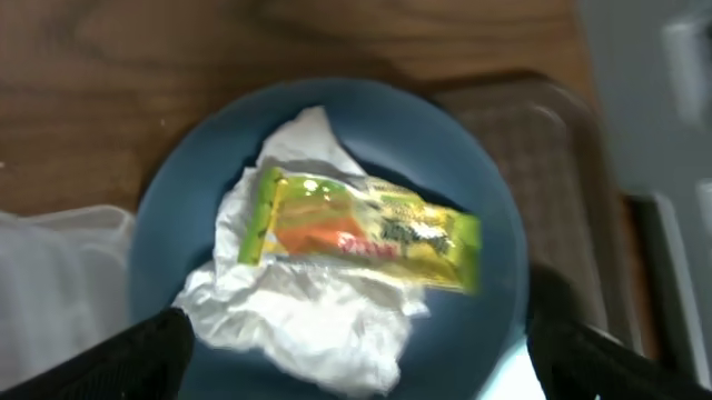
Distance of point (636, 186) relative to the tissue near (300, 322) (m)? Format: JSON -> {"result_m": 0.246}
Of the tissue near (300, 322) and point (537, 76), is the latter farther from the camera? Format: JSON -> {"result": true}
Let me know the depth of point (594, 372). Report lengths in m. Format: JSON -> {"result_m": 0.072}
